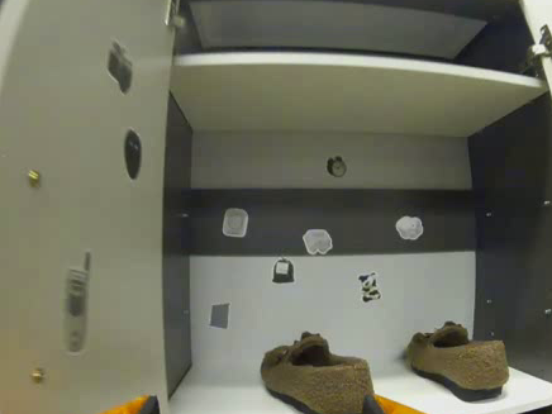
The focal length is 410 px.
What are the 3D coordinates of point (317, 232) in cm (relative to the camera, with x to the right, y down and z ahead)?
(6.4, 4.4, 62.4)

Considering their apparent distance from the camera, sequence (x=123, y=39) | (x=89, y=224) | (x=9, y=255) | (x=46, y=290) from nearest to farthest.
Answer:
(x=9, y=255) < (x=46, y=290) < (x=89, y=224) < (x=123, y=39)

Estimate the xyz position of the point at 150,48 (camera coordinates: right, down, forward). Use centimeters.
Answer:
(-10.9, -15.9, 31.9)

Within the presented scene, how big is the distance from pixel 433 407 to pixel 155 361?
318 millimetres

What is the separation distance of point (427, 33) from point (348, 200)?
343mm

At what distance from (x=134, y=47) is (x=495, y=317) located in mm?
621

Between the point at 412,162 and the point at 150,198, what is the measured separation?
46.2cm

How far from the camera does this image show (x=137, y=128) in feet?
0.965

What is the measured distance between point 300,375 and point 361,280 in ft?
0.810

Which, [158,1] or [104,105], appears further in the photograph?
[158,1]

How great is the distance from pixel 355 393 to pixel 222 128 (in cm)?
47.5

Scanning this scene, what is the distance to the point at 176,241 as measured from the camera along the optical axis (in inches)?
20.24

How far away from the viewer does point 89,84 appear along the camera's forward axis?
202 millimetres

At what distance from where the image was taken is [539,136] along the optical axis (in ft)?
1.446

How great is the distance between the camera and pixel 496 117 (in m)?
0.534

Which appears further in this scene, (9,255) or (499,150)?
(499,150)

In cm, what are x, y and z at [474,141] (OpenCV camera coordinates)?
(34.0, -13.1, 62.9)

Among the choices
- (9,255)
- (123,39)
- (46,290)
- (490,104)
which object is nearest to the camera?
(9,255)

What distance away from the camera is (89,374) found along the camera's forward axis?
185 mm

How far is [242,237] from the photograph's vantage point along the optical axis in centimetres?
62.0

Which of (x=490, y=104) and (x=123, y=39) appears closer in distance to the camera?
(x=123, y=39)

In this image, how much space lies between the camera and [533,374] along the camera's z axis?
418 mm

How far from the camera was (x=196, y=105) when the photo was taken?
0.532 metres
